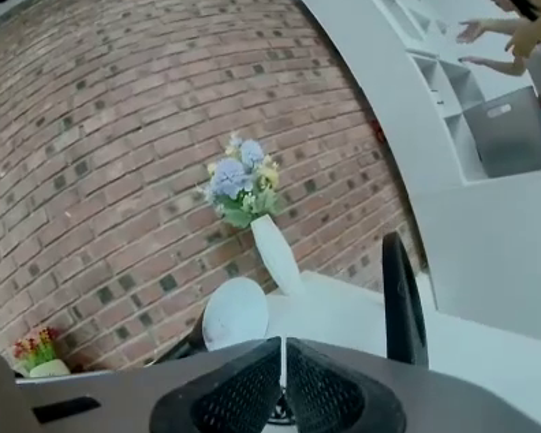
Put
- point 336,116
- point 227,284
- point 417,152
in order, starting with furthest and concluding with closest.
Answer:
1. point 336,116
2. point 417,152
3. point 227,284

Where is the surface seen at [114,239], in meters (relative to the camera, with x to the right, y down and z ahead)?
(-0.424, 0.053, 0.491)

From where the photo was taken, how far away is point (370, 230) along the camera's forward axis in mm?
766

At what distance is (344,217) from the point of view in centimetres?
72.9

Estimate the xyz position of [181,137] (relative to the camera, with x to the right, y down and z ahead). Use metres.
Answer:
(-0.263, -0.235, 0.578)

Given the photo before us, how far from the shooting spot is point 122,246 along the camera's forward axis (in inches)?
19.55

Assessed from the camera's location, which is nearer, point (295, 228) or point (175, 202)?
point (175, 202)

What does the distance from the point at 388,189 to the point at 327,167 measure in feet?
1.08

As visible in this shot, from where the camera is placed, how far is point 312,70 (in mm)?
758

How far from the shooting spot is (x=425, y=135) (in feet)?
2.00

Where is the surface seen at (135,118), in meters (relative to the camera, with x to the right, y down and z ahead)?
(-0.398, -0.296, 0.540)

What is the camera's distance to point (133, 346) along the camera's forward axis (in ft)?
1.52

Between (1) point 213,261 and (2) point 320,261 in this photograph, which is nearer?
(1) point 213,261

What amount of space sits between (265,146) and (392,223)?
0.62 meters

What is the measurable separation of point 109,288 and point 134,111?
510 mm

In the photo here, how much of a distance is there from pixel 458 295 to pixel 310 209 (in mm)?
814

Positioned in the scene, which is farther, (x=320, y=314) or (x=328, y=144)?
(x=328, y=144)

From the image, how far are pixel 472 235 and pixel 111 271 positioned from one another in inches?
46.89

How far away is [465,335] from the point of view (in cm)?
15.0

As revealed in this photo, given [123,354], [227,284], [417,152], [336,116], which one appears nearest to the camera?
[227,284]

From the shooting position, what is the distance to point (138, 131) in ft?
1.77

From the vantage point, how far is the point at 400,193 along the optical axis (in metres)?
0.85

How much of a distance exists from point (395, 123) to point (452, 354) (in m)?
0.81
